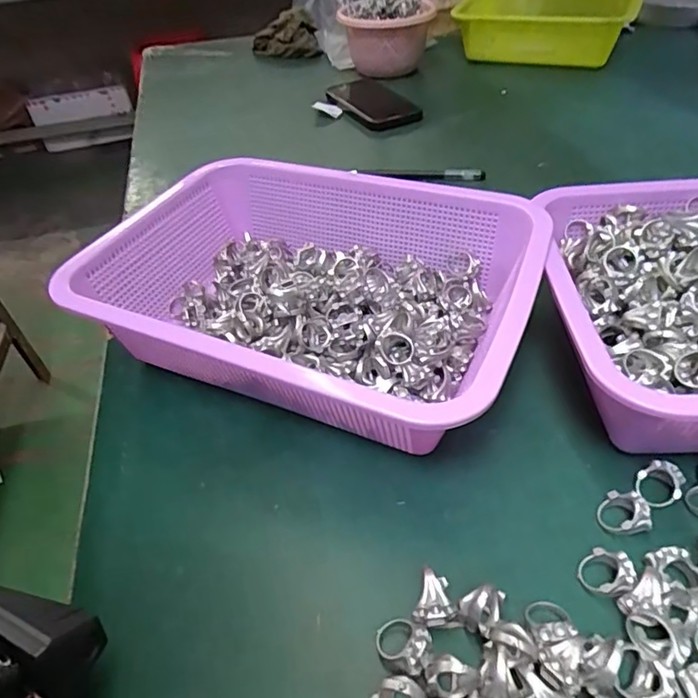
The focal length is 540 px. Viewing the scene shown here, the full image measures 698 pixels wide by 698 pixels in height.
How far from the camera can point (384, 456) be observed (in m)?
0.344

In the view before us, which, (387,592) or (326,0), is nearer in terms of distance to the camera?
(387,592)

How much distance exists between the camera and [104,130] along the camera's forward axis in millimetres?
2016

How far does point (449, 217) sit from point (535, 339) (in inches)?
4.56

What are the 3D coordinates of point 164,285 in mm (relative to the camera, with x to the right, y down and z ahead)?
(-154, -53, 452)

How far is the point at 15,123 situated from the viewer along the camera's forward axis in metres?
2.198

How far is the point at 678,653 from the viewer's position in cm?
23.8

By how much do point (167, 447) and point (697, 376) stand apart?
1.072ft

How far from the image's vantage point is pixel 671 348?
30.5 centimetres

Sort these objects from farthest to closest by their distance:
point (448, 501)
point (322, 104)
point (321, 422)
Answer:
1. point (322, 104)
2. point (321, 422)
3. point (448, 501)

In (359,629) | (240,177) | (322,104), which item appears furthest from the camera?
(322,104)

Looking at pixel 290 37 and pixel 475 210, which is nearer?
pixel 475 210

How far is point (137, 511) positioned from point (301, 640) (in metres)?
0.128

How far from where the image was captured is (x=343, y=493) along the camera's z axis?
328 mm

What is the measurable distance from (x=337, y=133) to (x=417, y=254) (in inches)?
15.80

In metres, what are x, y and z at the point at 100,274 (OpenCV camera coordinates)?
(-0.182, -0.054, 0.395)

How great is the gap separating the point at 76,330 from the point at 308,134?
986mm

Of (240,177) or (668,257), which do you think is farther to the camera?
(240,177)

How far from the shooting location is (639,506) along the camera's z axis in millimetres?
291

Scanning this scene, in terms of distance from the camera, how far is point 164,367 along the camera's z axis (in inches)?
15.91

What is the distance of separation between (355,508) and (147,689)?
0.136m

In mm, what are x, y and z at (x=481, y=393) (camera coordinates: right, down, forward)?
(67, 23, 274)

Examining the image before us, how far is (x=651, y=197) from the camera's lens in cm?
40.8
